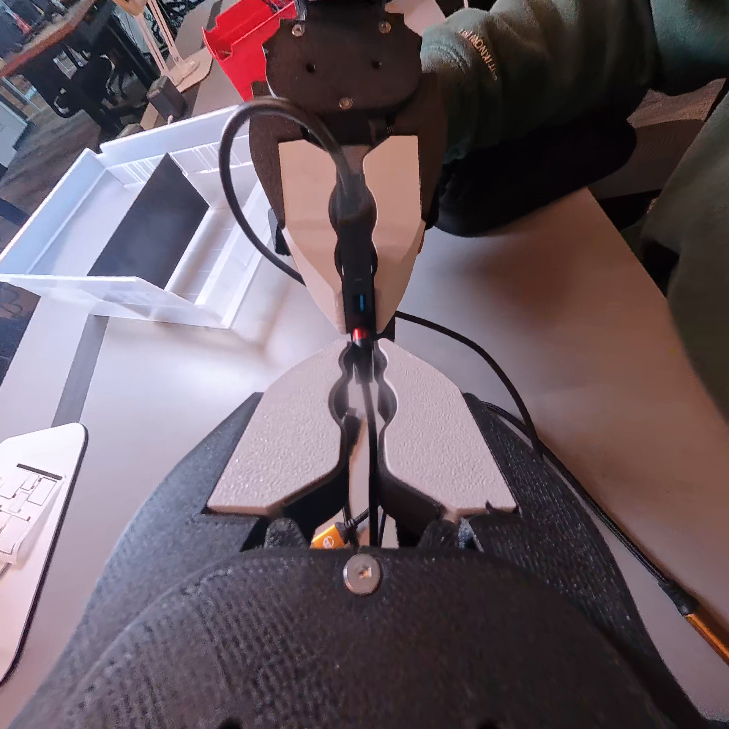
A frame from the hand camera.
Between the hub seen at (357, 284) and the white tray seen at (130, 221), the one lying at greater depth is the white tray.
Measured from the camera, point (259, 19) is 62 centimetres away.
The scene depth at point (711, 344) is 18 centimetres.
The distance between the lens and point (606, 14) is 22 centimetres.
The scene depth at point (252, 135) is 14 centimetres.
From the viewpoint of this photo, point (152, 342) is 37 centimetres away.
The image puts point (294, 87) at a depth of 14 centimetres.
